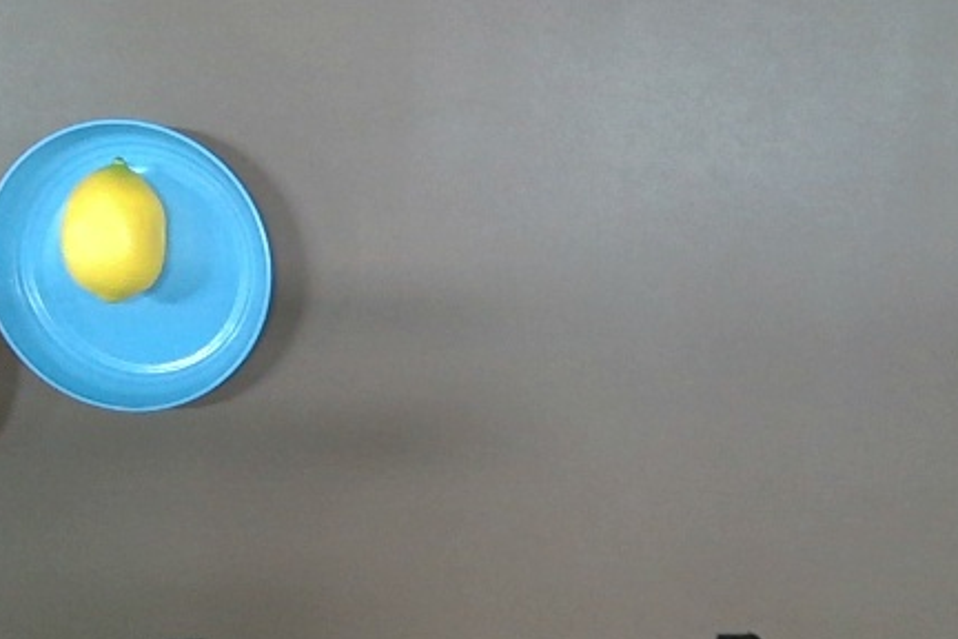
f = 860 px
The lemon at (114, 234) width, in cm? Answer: 6.7 cm
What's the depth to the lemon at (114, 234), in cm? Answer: I'd say 52.9 cm.
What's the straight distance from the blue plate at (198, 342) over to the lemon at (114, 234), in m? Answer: approx 0.099 m
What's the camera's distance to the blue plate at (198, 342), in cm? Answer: 59.6 cm from the camera.
